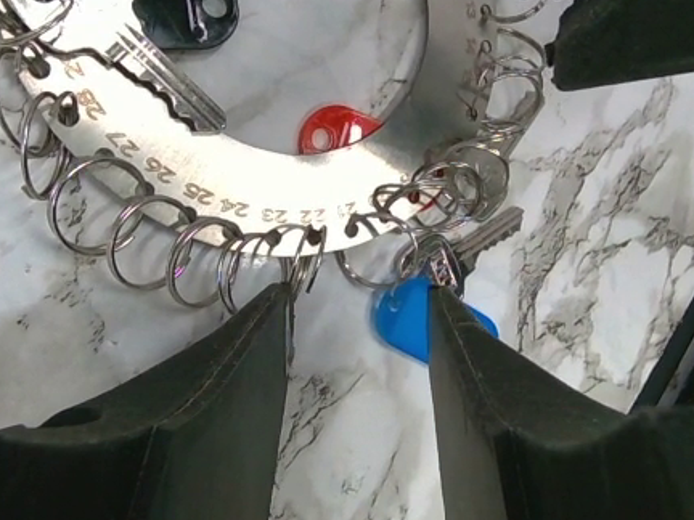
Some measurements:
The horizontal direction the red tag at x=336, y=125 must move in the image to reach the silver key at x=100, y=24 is left.
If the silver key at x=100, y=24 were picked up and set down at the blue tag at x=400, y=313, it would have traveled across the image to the right.
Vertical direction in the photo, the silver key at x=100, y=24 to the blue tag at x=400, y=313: down.
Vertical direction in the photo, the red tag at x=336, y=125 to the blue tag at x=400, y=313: down.
